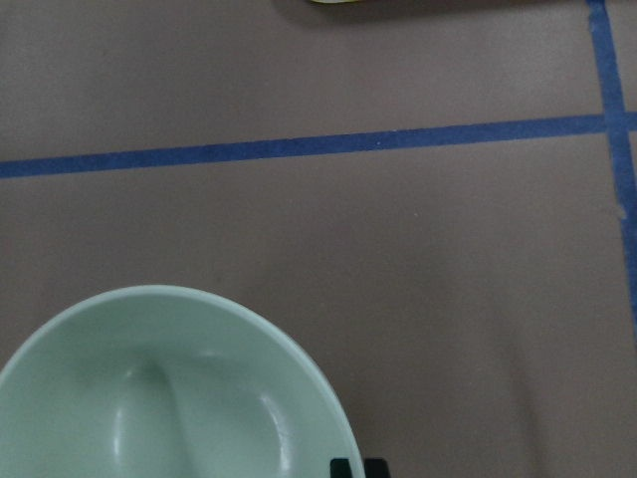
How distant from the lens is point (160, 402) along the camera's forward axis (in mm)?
198

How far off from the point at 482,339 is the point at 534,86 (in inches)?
5.00

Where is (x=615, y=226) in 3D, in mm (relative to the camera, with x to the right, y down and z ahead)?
(137, -5, 213)

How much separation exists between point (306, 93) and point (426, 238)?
99 mm

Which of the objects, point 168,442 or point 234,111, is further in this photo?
point 234,111

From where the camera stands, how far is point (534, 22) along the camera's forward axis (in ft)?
0.763

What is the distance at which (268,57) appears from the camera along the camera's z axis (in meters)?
0.249

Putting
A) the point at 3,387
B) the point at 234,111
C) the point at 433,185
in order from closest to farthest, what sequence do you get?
the point at 3,387 → the point at 433,185 → the point at 234,111

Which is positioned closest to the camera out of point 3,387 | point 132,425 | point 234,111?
point 3,387

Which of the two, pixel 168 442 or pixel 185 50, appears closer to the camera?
pixel 168 442

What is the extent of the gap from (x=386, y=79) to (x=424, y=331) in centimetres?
12.9

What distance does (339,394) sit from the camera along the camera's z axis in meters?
0.219

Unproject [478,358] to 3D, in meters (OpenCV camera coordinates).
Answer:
(0.073, 0.056, 0.213)

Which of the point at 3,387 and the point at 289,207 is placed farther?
the point at 289,207

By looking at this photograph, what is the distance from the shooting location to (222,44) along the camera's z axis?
0.832 feet

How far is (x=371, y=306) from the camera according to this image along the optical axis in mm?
222

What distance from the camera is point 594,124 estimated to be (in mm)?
221

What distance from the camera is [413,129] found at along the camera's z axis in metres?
0.233

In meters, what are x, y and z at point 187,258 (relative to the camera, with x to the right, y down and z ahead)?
(-0.068, 0.011, 0.238)

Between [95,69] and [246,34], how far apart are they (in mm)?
90

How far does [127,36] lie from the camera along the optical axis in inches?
10.32

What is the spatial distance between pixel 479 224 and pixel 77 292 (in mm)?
209
